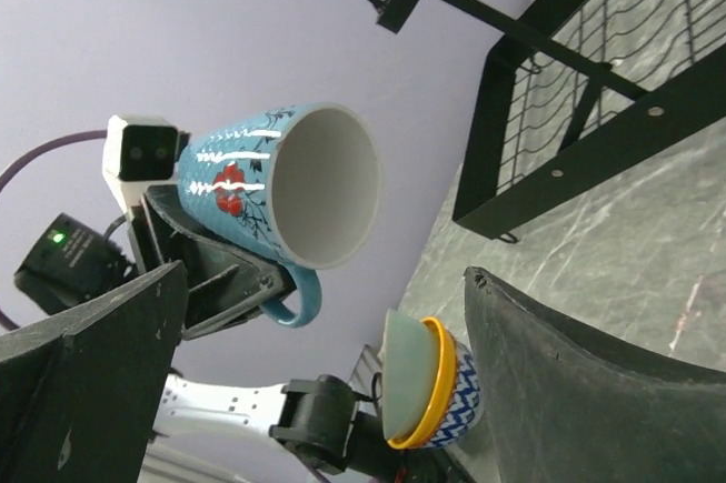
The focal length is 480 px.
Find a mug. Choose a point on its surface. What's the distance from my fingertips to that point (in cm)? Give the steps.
Where the fingertips would meet: pixel (322, 275), depth ≈ 14.9 cm
Mug: pixel (245, 183), depth ≈ 22.0 cm
Ahead = object depth − fingertip depth = 22.0 − 14.9 = 7.1 cm
Right of the fingertips ≈ -3.8 cm
Down from the fingertips ≈ -3.3 cm
Straight-line distance = √(ahead² + right² + down²) = √(7.1² + (-3.8)² + (-3.3)²) = 8.7 cm
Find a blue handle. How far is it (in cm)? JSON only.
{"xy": [304, 277], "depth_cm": 25.5}
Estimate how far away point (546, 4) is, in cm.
58.0
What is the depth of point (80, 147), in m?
0.777
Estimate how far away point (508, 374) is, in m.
0.106
